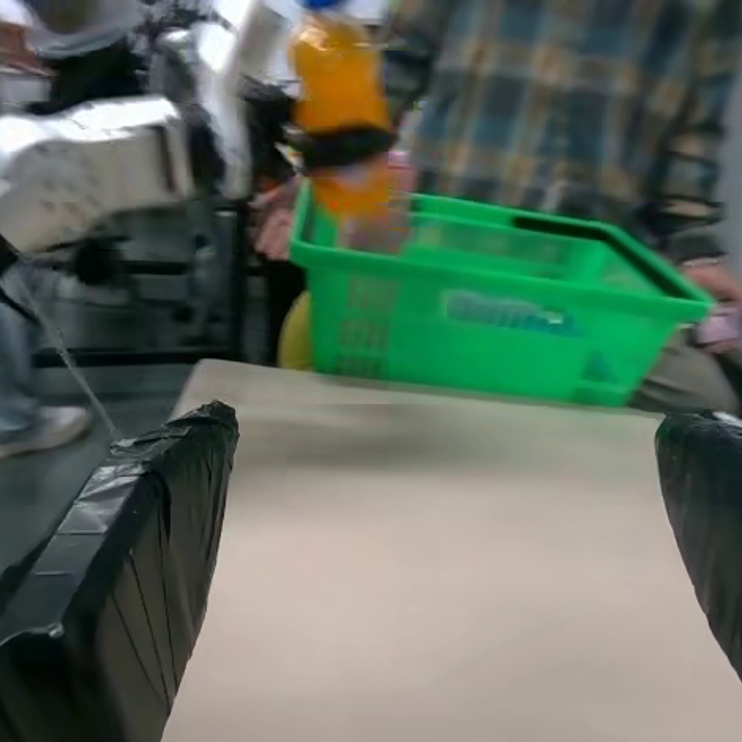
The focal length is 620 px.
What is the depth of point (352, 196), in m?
0.413
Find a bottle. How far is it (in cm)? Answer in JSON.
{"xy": [341, 117], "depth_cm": 36.8}
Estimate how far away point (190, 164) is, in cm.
36.1
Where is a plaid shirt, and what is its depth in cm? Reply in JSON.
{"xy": [564, 93], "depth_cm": 86.4}
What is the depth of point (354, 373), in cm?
60.5
